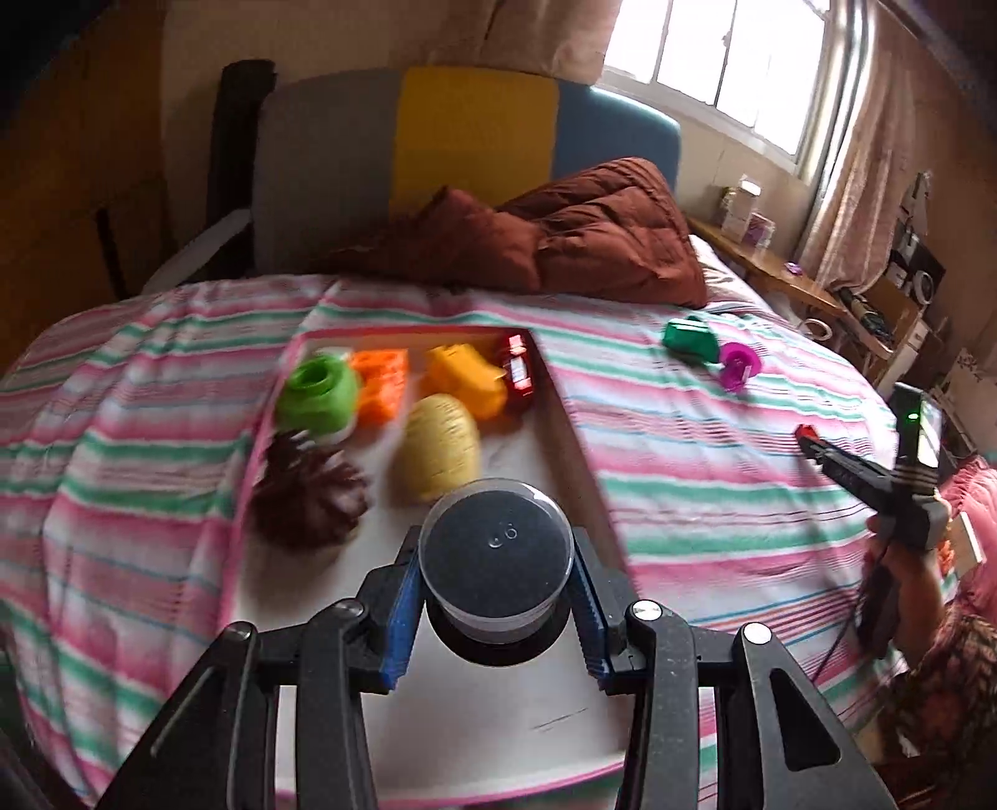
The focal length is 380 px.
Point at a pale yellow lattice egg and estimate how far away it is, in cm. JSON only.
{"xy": [441, 445], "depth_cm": 20.9}
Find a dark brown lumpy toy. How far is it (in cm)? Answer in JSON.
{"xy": [310, 499], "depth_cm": 16.4}
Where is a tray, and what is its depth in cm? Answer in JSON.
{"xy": [462, 732], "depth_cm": 13.3}
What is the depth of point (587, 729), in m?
0.137
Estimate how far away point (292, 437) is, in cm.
15.2
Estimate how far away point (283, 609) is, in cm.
15.8
